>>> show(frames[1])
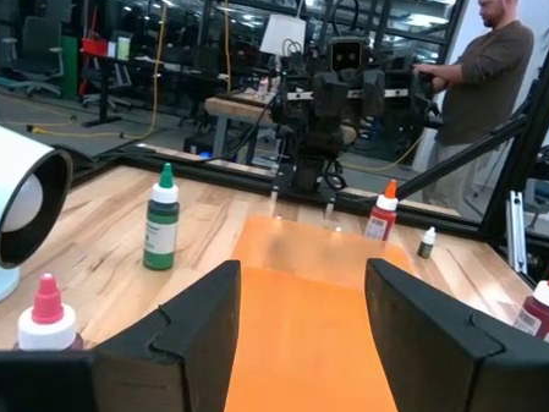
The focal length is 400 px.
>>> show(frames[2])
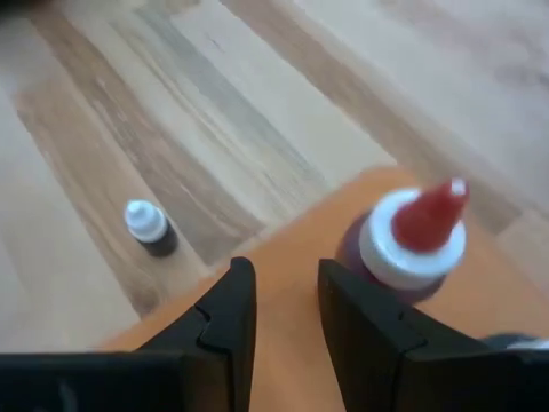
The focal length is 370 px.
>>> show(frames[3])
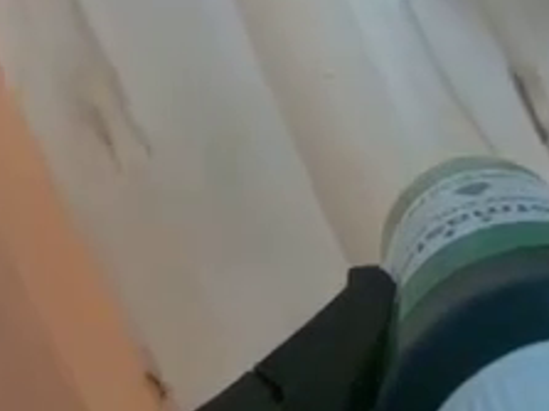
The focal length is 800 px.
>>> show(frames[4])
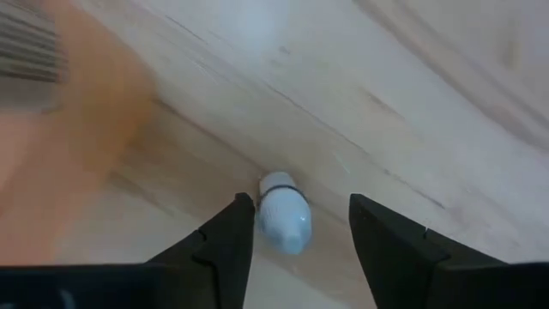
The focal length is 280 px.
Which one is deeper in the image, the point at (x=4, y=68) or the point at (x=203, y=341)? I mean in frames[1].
The point at (x=4, y=68)
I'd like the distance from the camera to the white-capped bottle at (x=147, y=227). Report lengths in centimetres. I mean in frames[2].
~17.2 centimeters
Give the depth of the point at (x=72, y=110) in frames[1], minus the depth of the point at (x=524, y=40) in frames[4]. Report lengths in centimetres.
386.4 centimeters
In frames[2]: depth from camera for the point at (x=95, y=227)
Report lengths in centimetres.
~21.2 centimeters
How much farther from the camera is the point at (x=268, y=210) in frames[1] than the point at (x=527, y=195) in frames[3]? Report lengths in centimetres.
59.2 centimeters
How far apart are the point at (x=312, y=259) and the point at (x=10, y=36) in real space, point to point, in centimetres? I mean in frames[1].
~455.4 centimeters
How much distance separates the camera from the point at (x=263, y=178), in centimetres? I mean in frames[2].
~22.8 centimeters
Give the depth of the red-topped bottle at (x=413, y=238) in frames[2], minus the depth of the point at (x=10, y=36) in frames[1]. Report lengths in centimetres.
-370.3 centimeters
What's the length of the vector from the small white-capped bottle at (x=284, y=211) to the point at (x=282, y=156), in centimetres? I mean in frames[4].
~3.5 centimeters
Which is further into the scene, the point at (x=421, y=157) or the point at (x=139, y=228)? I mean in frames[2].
The point at (x=421, y=157)
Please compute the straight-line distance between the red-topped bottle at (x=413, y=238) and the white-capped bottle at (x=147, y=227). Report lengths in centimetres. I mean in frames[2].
~11.9 centimeters
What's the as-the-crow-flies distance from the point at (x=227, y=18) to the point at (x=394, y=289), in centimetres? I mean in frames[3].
~18.5 centimeters
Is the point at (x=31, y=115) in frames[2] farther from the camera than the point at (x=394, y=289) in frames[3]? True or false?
True
